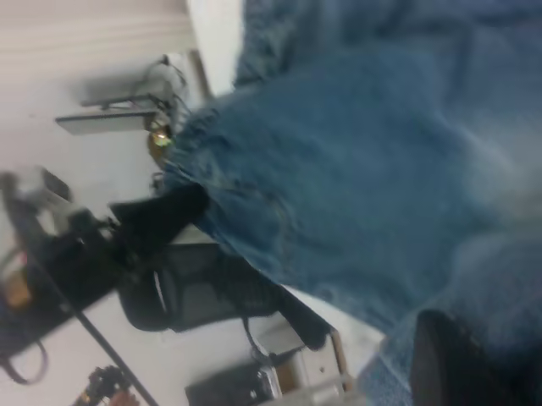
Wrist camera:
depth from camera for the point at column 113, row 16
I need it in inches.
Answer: 34.6 inches.
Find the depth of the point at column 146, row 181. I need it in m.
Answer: 2.853 meters.
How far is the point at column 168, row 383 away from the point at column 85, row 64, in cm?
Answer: 203.4 centimeters.
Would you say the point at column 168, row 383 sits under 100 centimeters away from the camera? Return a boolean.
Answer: False
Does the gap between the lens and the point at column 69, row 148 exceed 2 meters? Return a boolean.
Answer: True
